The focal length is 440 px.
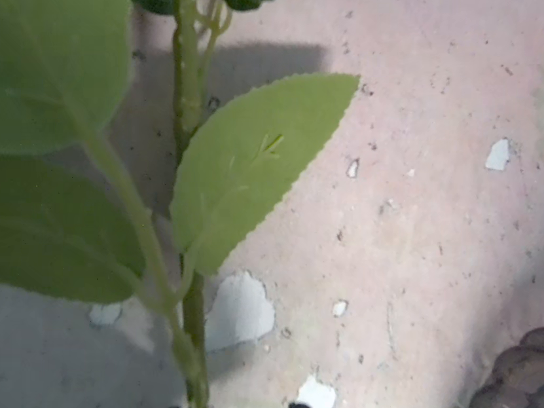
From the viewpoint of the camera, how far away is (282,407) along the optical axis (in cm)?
12.0

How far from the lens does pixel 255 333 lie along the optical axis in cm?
11.3

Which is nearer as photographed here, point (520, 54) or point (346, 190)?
point (346, 190)

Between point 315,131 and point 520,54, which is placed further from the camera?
point 520,54

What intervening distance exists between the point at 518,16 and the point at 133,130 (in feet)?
0.43

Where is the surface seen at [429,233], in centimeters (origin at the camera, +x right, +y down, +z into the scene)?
(4.7, 0.8, 14.0)

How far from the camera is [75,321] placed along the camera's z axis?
0.294 feet

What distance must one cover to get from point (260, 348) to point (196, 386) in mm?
20

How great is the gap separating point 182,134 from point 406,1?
0.249ft

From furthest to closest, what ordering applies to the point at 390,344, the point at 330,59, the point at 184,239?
the point at 390,344 → the point at 330,59 → the point at 184,239

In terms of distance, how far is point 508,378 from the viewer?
15.5cm

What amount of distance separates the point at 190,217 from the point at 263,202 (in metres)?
0.02

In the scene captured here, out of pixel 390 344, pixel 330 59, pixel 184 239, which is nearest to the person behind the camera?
pixel 184 239

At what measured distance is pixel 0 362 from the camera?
3.29 inches

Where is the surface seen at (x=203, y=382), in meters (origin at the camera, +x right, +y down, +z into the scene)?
(-0.016, 0.037, 0.101)

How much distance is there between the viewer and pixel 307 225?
116 mm

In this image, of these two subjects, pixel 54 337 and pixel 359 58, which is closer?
pixel 54 337

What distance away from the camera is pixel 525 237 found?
0.17 metres

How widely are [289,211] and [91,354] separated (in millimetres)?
54

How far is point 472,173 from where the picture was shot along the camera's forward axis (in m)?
0.15

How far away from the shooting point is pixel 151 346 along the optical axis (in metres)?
0.10

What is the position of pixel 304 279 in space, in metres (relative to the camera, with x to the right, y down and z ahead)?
(0.008, 0.018, 0.118)

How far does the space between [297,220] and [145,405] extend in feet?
0.18
